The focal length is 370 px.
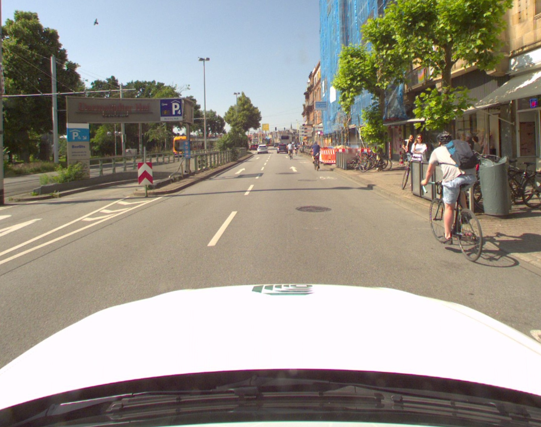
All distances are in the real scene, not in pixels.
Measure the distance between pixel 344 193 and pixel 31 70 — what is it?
33579 mm

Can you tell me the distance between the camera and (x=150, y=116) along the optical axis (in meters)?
17.8

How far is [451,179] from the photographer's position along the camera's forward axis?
4976mm

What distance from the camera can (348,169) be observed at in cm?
1982

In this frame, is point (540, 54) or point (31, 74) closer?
point (540, 54)

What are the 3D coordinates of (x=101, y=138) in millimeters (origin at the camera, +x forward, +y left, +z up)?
(55594, 25700, 11299)

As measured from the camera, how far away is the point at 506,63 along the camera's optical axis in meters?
12.0

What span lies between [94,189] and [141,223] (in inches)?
409

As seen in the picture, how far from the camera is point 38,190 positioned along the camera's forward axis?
55.5 feet

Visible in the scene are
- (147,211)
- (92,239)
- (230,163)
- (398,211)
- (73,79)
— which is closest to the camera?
(92,239)

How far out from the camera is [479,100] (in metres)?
12.1

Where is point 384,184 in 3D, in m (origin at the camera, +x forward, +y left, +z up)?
(12.60, -3.87, 0.99)

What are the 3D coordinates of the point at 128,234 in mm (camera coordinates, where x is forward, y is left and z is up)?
(7120, 2647, -336)

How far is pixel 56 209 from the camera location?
1093 centimetres

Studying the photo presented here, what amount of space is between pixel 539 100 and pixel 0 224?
660 inches

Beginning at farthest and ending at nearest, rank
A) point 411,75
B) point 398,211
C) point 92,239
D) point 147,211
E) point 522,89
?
point 411,75 > point 522,89 > point 147,211 > point 398,211 > point 92,239

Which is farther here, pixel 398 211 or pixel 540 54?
pixel 540 54

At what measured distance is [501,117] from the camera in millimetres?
12285

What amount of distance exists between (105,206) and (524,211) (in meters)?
10.3

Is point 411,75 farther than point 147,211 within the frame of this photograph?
Yes

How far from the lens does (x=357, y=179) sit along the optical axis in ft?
49.5

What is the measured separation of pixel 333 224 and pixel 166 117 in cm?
1320

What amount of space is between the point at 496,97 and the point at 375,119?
282 inches
